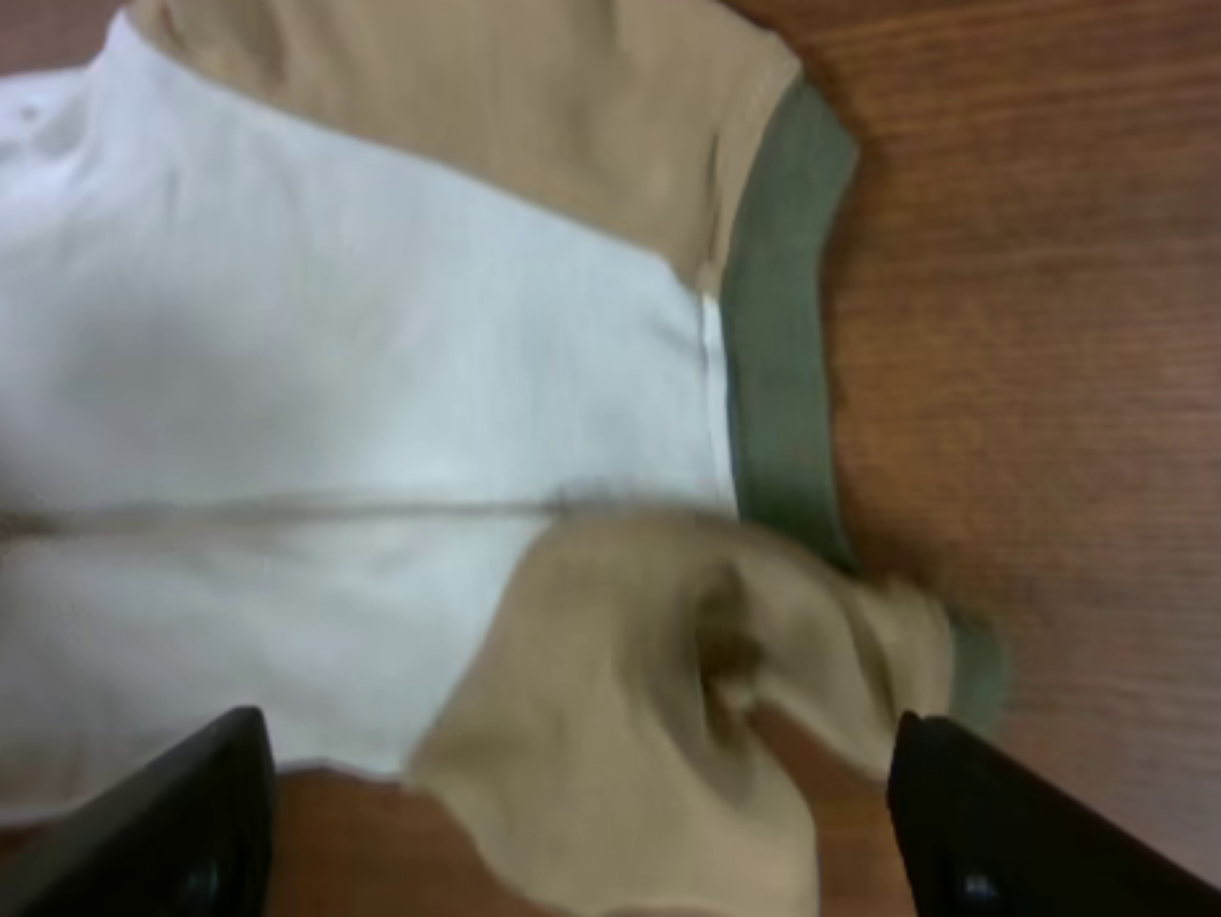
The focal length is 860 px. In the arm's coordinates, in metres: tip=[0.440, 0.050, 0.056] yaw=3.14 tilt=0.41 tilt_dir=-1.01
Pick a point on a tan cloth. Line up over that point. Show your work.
Tan cloth: pixel (677, 622)
Where the gripper would land: (674, 615)
Error right in the picture ≈ 0.001 m
Error up in the picture ≈ -0.001 m
Picture right, in the arm's axes = (cos(yaw), sin(yaw)) = (cos(3.14), sin(3.14)) = (-1.000, 0.002)
Picture up, in the arm's axes = (-sin(yaw), cos(yaw)) = (-0.002, -1.000)
Move = error right · picture right + error up · picture up = 0.001 · (-1.000, 0.002) + (-0.001) · (-0.002, -1.000) = (-0.001, 0.001) m
New position = tip + move = (0.440, 0.050) + (-0.001, 0.001) = (0.439, 0.051) m
Length of the move = √((-0.001)² + 0.001²) = 0.001 m
Lined up before moving (within 0.02 m)? 0.001 < 0.02, so yes
